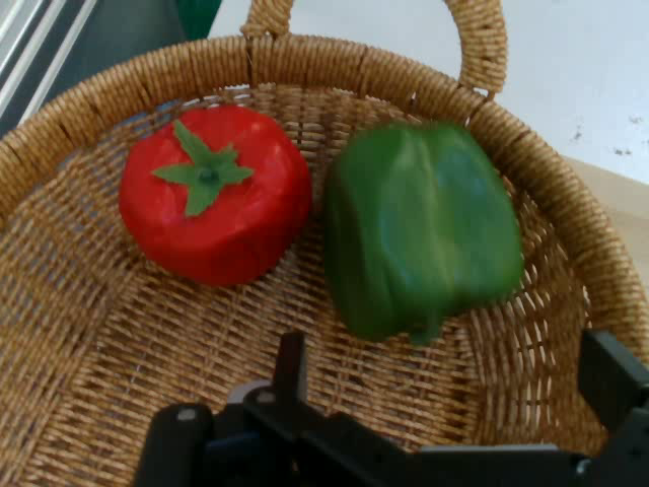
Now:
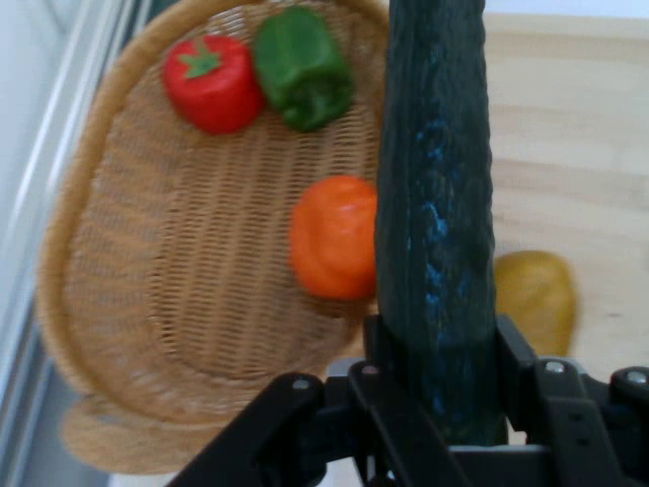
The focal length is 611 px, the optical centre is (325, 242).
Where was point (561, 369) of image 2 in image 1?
out of view
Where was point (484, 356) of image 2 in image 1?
out of view
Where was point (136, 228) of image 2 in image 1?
out of view
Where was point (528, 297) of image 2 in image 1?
out of view
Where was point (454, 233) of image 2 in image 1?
out of view
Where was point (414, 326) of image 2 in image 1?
out of view
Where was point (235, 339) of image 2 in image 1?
out of view
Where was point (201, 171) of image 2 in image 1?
[133, 365]
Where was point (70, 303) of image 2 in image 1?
out of view
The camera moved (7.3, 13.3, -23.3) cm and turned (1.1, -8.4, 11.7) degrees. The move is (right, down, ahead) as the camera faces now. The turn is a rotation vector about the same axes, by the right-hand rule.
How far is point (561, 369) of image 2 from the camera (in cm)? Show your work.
Match in image 1: out of view, so can't triangulate
Depth by eye ≈ 13.5 cm
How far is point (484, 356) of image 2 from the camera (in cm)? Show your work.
Match in image 1: out of view, so can't triangulate
Depth by eye ≈ 15.4 cm
